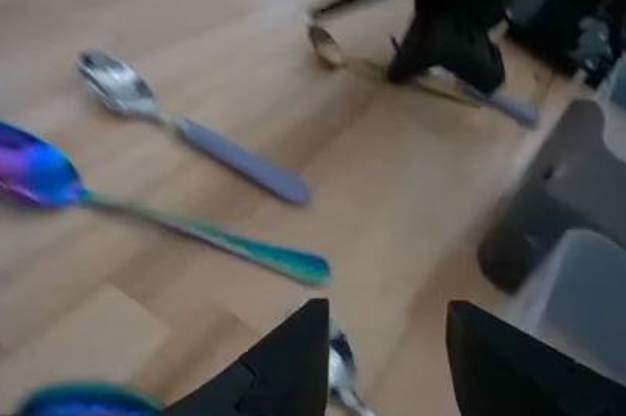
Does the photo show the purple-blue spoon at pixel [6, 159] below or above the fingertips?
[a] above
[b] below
a
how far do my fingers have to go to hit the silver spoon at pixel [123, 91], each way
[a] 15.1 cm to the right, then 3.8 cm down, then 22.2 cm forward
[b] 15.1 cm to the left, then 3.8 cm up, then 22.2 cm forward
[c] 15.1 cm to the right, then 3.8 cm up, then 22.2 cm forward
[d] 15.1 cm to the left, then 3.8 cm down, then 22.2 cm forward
b
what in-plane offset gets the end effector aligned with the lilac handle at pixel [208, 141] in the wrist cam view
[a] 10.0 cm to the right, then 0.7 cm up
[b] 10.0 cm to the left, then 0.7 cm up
b
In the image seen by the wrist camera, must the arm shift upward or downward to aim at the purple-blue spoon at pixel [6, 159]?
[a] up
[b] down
a
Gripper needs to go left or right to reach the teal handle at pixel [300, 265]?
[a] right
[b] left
b
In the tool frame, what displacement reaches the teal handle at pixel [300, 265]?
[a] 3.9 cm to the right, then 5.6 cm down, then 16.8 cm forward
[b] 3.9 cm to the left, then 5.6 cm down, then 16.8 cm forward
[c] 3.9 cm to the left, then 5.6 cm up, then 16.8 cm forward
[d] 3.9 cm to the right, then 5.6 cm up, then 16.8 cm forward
b
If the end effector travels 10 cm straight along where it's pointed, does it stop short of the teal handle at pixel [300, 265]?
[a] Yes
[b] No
a
